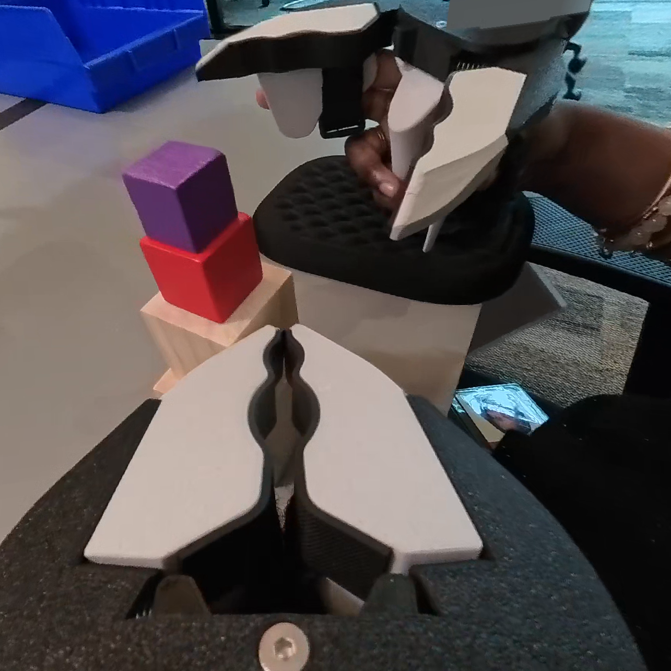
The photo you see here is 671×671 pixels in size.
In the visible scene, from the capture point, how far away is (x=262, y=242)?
29.3 cm

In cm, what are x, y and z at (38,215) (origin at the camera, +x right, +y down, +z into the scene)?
(-26.1, -10.3, 34.4)

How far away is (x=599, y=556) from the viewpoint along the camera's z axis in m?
0.17

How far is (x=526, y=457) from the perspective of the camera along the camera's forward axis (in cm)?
23.1

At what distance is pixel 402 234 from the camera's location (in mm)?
158

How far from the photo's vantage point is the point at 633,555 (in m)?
0.17

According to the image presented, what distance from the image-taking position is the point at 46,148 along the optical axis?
1.415 feet

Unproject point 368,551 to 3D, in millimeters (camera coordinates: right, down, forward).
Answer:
(5, 34, 65)

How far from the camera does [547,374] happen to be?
1099mm

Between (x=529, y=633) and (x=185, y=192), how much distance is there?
11.0 centimetres

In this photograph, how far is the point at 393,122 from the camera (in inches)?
8.77

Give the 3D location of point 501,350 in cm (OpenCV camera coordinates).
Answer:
(42.0, 4.6, 115.8)

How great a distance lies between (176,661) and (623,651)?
0.06 m

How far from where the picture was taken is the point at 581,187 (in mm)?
266
